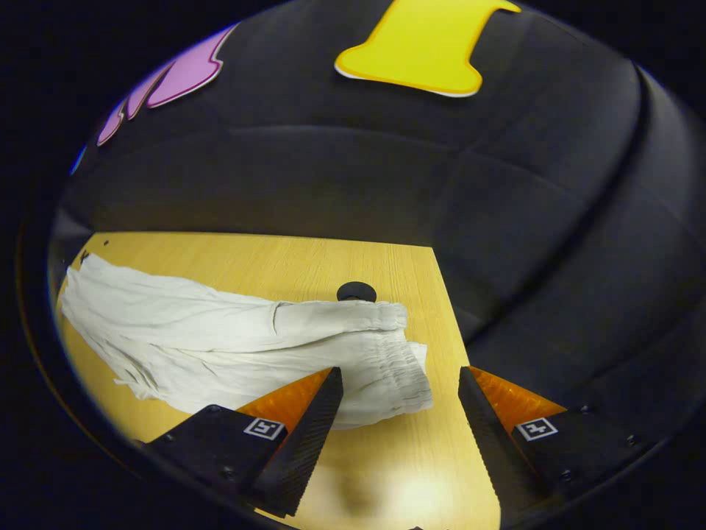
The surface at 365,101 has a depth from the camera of 18.7 cm.
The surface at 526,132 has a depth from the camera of 17.4 cm.
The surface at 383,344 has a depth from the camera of 23.1 cm.
